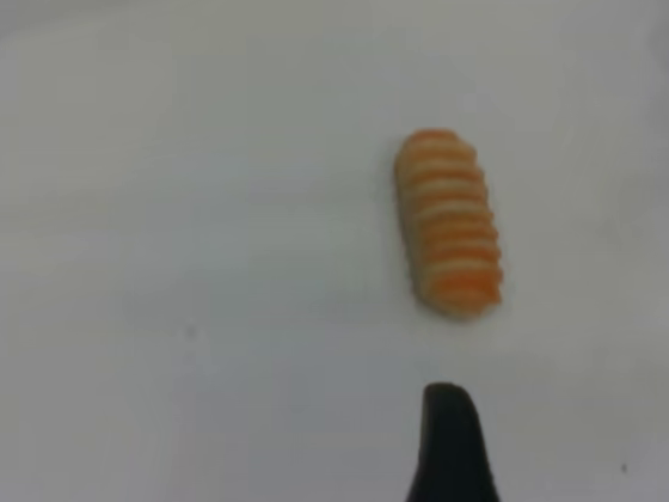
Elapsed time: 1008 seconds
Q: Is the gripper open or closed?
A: I can't tell, because only one dark finger-like tip is visible at the bottom edge.
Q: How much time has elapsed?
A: The elapsed time is 1008 seconds.
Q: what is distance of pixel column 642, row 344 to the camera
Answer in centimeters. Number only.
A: 50.3
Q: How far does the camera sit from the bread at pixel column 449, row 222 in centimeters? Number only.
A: 50.0
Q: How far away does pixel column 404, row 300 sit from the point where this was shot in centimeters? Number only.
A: 51.8
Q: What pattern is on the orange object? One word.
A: Striped
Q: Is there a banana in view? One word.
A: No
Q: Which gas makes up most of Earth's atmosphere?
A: Nitrogen gas
